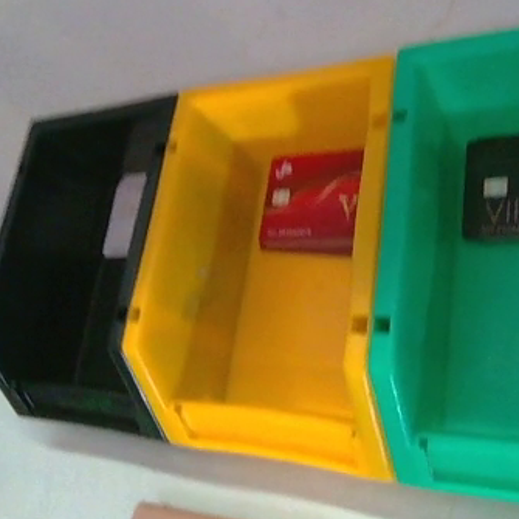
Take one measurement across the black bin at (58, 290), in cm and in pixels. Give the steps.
Real size ~ 18.1 cm
Edge pixels: (63, 420), (77, 114)
Apparent size = sqrt((77 - 63)**2 + (420 - 114)**2) = 306 px
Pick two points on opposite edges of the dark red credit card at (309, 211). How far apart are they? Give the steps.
Real size ~ 5.6 cm
Edge pixels: (306, 253), (313, 156)
Apparent size = sqrt((313 - 306)**2 + (253 - 156)**2) = 97 px
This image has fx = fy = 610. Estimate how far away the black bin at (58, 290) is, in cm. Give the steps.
Distance = focal length * real size / apparent size = 610 * 18.1 / 306 = 36.1 cm
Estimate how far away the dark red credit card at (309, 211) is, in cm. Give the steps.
Distance = focal length * real size / apparent size = 610 * 5.6 / 97 = 35.2 cm
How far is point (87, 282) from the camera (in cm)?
41.2
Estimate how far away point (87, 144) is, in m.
0.385
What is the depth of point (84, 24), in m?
0.535
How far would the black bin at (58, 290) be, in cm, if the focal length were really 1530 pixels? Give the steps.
Distance = focal length * real size / apparent size = 1530 * 18.1 / 306 = 90.5 cm
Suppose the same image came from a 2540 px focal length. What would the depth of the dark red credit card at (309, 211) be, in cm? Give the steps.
Distance = focal length * real size / apparent size = 2540 * 5.6 / 97 = 146.6 cm
